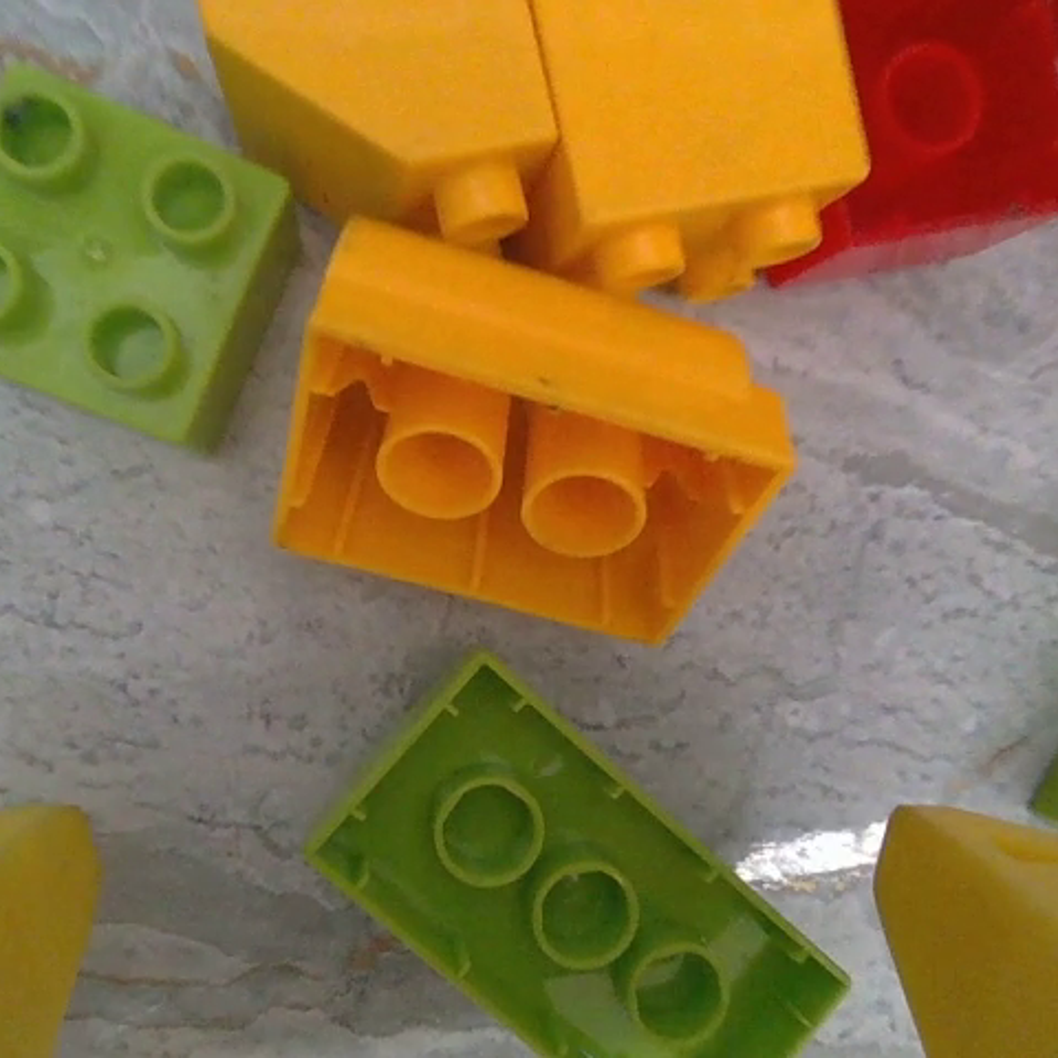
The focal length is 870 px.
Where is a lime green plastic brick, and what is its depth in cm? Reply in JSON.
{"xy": [106, 263], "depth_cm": 9.0}
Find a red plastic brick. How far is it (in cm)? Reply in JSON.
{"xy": [959, 87], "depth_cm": 10.1}
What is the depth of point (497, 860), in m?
0.106
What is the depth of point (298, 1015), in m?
0.112
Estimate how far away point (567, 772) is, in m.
0.109
